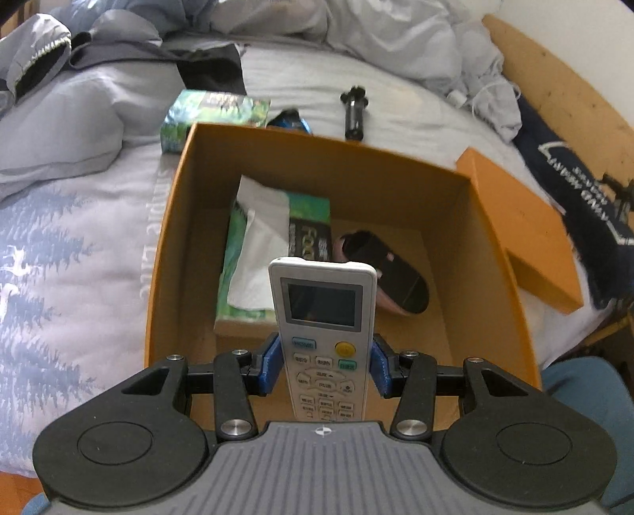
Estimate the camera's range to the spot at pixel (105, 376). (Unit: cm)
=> 18.2 cm
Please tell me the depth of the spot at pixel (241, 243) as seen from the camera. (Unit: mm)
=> 215 mm
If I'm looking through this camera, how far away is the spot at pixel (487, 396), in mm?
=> 71 mm
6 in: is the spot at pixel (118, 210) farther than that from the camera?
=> yes
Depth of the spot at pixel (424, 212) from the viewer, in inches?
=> 12.6 in
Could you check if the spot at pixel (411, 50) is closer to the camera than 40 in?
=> yes
